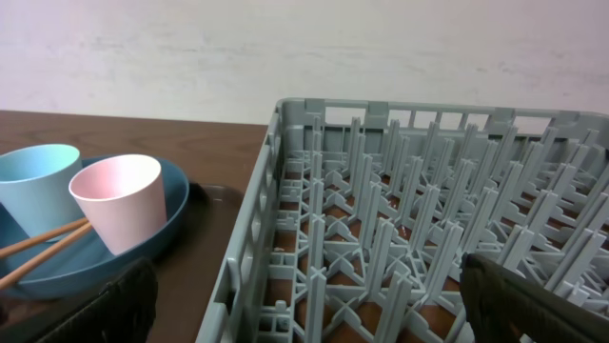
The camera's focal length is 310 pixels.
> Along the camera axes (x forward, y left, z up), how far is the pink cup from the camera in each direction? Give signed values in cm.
(25.7, 14.4, -2.1)
